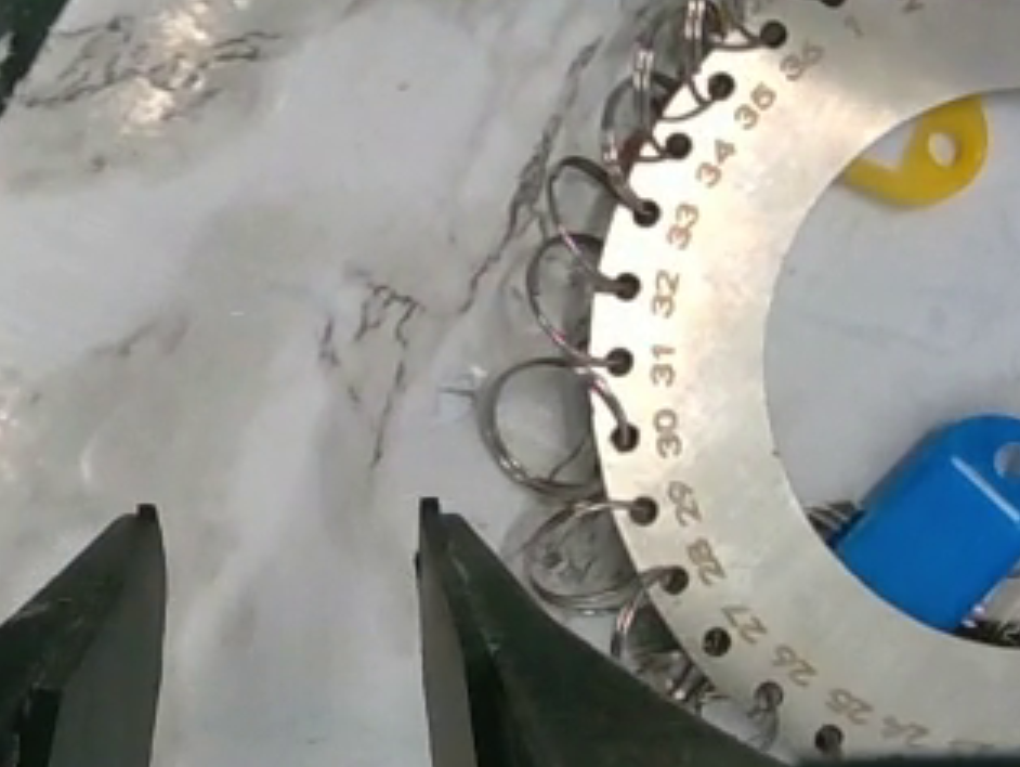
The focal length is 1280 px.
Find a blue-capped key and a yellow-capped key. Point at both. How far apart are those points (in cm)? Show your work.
Blue-capped key: at (963, 511), depth ≈ 19.5 cm
Yellow-capped key: at (950, 141), depth ≈ 20.1 cm
Offset in the image plane ≈ 5.8 cm
Depth offset = 20.1 - 19.5 = 0.6 cm
Straight-line distance = √(offset in the image plane² + depth offset²) = √(5.8² + 0.6²) = 5.8 cm
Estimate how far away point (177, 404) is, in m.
0.204
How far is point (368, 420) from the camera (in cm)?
20.4
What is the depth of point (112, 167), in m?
0.204
